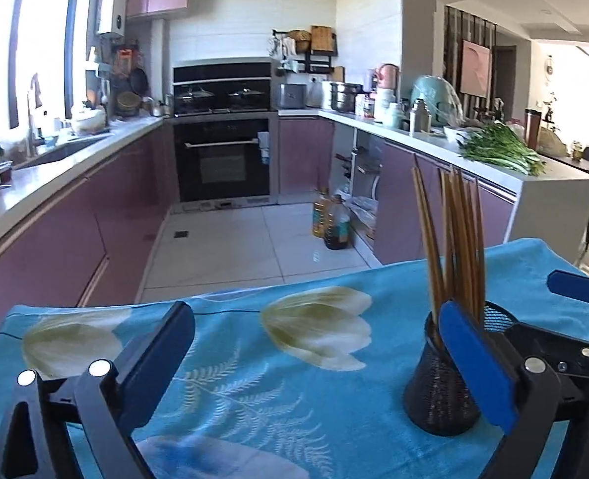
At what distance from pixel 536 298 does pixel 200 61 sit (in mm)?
2738

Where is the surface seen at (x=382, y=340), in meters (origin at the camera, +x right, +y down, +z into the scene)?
(0.095, 0.112, 0.315)

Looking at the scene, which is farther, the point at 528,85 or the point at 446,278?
the point at 528,85

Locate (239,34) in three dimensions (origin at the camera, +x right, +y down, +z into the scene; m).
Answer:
(-0.524, -1.808, 2.258)

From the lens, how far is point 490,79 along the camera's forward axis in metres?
2.94

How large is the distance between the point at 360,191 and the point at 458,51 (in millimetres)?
2550

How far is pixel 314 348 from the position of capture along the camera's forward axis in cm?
30.9

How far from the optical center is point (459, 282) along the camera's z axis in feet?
0.72

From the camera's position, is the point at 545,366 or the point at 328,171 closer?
the point at 545,366

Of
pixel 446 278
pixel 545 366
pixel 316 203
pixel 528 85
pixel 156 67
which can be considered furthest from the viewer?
pixel 528 85

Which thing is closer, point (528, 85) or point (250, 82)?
point (250, 82)

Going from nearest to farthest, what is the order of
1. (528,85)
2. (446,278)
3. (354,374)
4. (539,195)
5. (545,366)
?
(545,366), (446,278), (354,374), (539,195), (528,85)

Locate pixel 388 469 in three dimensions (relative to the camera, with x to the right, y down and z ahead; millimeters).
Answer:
(69, 185, 183)

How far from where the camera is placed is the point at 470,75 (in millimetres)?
2796

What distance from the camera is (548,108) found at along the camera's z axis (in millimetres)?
3145

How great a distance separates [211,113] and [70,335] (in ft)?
7.02

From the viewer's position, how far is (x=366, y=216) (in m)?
1.70

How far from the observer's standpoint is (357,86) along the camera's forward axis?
6.236ft

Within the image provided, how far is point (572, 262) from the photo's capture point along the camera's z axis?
86.8cm

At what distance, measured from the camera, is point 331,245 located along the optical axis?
1921 millimetres

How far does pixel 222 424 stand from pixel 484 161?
92.0 centimetres

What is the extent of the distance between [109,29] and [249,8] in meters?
1.27

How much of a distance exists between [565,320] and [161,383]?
0.47 metres
